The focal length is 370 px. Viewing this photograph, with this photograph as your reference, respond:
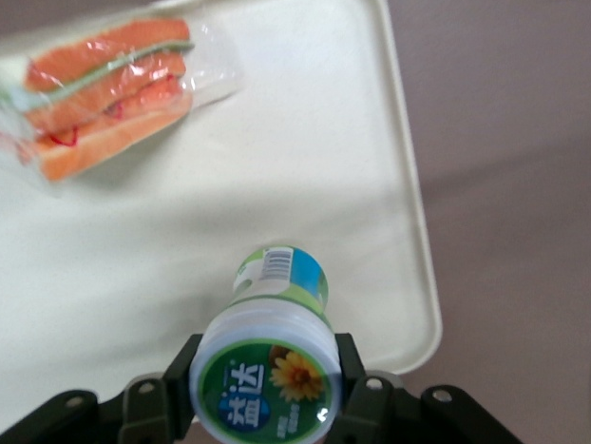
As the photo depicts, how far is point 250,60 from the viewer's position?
0.217m

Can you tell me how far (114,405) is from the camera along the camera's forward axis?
104mm

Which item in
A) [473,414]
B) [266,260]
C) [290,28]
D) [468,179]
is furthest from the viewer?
[468,179]

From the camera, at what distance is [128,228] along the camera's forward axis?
0.791 feet

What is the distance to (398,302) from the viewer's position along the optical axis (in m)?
0.256

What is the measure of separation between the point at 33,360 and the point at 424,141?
1.029ft

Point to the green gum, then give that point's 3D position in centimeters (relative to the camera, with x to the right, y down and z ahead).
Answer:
(265, 377), at (-1.0, 5.2, 12.2)

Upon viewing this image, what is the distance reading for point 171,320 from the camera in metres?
0.258

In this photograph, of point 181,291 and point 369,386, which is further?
point 181,291

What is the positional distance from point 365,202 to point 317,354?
137 millimetres

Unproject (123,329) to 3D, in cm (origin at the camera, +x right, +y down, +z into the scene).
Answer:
(-12.2, 7.6, 25.9)

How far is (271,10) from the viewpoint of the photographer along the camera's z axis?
210 mm

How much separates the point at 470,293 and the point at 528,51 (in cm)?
16.1

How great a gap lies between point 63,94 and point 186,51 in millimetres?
98

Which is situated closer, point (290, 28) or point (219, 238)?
point (290, 28)

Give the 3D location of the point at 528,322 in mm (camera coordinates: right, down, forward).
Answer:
(172, 74, 267)

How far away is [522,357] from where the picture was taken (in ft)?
0.898

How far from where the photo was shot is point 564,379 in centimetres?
28.0
